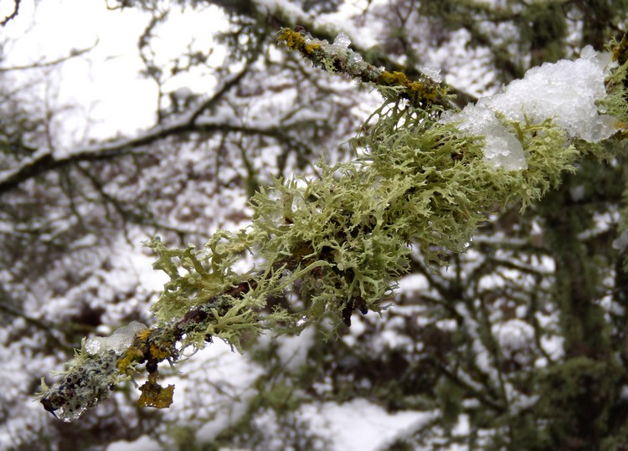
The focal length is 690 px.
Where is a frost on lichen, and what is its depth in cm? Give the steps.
Location: (114, 340)
Edge pixels: (86, 351), (145, 327)
Size in pixels = √((145 − 86)² + (351 − 327)²) = 64 px
True size ≈ 2.0 cm
Distance = focal length × true size / size in pixels = 690 × 2.0 / 64 = 21.6 cm
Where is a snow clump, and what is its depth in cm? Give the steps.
Location: (542, 105)
Edge pixels: (470, 135), (612, 66)
Size in pixels = √((612 − 470)² + (135 − 66)²) = 158 px
True size ≈ 6.2 cm
Distance = focal length × true size / size in pixels = 690 × 6.2 / 158 = 27.1 cm
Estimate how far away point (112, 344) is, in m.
0.213
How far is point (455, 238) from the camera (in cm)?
24.2
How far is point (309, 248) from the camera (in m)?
0.229
